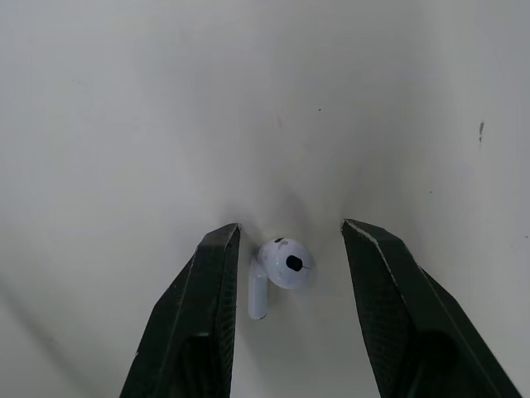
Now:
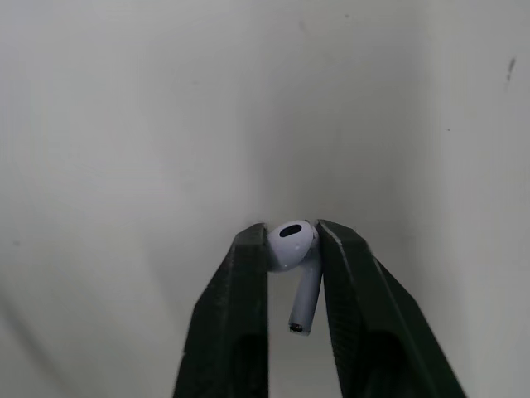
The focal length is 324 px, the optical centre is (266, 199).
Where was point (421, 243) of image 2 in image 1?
hidden
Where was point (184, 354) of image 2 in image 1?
on the gripper
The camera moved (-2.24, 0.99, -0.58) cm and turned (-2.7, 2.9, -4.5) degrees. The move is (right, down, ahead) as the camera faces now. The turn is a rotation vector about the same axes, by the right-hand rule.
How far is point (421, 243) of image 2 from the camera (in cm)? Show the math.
In image 1: hidden, so can't triangulate
Depth by eye ~ 11.0 cm
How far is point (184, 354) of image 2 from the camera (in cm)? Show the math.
In image 1: it moves with the camera, so can't triangulate
Depth by eye ~ 6.0 cm
